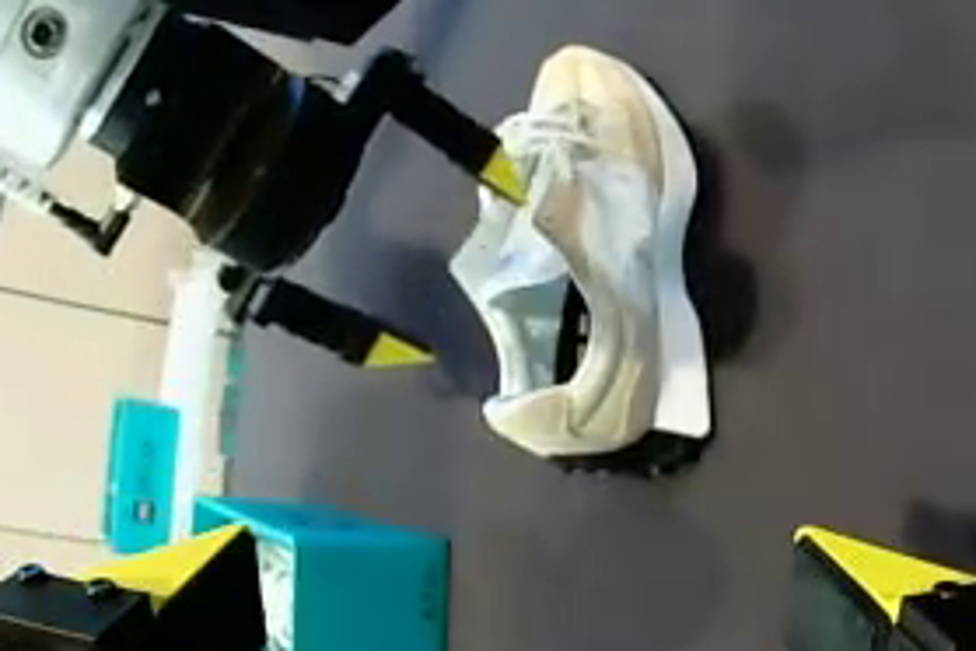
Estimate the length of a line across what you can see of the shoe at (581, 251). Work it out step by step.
True size: about 13.6 cm
Endpoints: (452, 259), (682, 246)
Size in the image = sqrt((682 - 452)^2 + (259 - 246)^2) = 230 px
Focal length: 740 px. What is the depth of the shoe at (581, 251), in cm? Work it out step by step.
Distance from the camera = focal length * true size / size in the image = 740 * 13.6 / 230 = 43.8 cm
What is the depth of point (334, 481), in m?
0.80
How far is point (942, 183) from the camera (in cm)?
32.6
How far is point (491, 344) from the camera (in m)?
0.60
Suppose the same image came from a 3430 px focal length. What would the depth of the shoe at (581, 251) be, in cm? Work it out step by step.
Distance from the camera = focal length * true size / size in the image = 3430 * 13.6 / 230 = 202.8 cm
